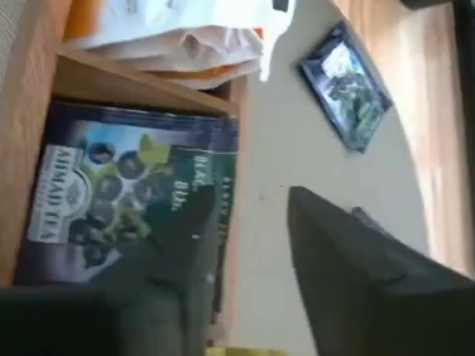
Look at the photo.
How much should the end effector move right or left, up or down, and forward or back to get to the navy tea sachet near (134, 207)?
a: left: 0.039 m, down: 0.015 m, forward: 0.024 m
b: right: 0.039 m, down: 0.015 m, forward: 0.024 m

a

